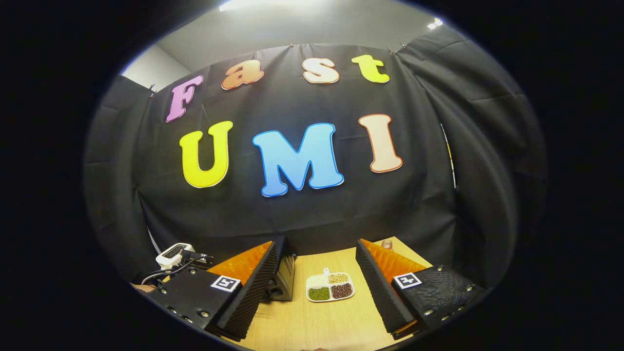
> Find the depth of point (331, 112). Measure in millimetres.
Maybe 634 millimeters.
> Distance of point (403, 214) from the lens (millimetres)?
Maybe 680 millimeters.
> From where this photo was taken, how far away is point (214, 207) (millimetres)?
Looks like 599 millimeters.
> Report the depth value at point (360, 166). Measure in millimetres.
I'd estimate 652 millimeters.
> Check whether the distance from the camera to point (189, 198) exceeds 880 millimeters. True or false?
False
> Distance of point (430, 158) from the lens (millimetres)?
Roughly 657 millimeters from the viewpoint.
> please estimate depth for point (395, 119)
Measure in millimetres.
The camera is 659 millimeters from point (395, 119).
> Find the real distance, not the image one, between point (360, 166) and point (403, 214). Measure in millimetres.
The distance is about 367 millimeters.
